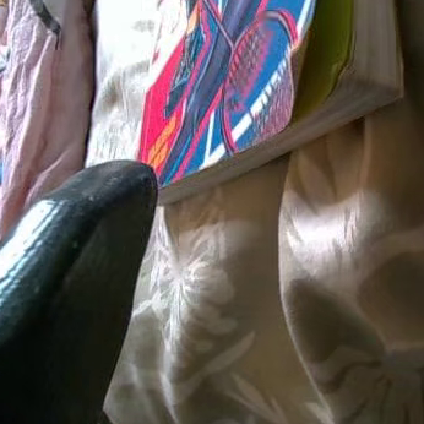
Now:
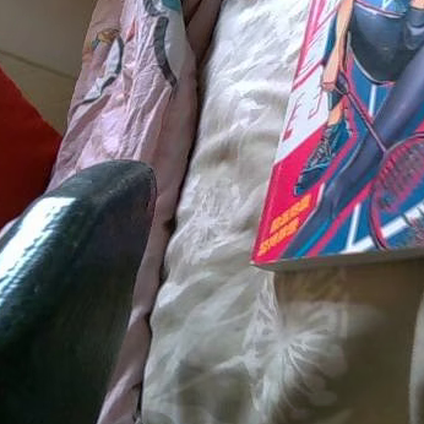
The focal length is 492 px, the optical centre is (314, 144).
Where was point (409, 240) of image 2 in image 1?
[254, 137]
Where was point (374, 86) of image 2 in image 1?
out of view
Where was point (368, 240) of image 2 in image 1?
[221, 148]
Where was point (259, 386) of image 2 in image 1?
[167, 327]
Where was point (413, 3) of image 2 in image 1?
out of view
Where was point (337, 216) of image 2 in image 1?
[197, 129]
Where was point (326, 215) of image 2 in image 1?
[189, 131]
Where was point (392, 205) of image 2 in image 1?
[240, 103]
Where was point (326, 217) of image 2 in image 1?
[189, 134]
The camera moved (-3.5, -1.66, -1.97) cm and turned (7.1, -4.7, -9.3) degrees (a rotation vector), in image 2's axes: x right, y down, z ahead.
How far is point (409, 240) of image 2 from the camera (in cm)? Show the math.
Same point in image 1: (254, 137)
Lens distortion: small
Corrected for the turn = (254, 137) rotated by (-7.1, 4.7, 9.3) degrees = (291, 191)
Disparity in x = 291 - 409 = -118 px
Pixels from centre = 291 - 314 = -23 px
Depth = (focal length · move right - pixels from centre · move ahead) / disparity = (492 · (-3.5) - (-23) · (-1.97)) / (-118) = (-1722 - 45.31) / (-118) = -1767.31 / (-118) = 15.0 cm
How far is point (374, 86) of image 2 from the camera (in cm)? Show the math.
Same point in image 1: out of view, so can't triangulate
Depth ≈ 20.2 cm
